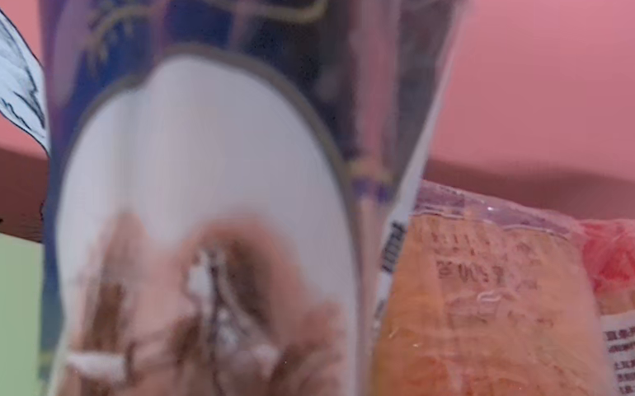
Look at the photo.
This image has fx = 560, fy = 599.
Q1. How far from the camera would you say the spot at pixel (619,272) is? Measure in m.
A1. 0.225 metres, roughly.

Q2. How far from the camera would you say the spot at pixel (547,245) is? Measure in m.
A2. 0.220 metres, roughly.

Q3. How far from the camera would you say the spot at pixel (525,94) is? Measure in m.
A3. 0.322 metres, roughly.

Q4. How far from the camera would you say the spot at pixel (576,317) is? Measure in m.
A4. 0.197 metres, roughly.

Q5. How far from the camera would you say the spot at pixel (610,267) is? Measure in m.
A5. 0.228 metres, roughly.

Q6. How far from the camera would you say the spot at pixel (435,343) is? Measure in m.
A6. 0.173 metres, roughly.

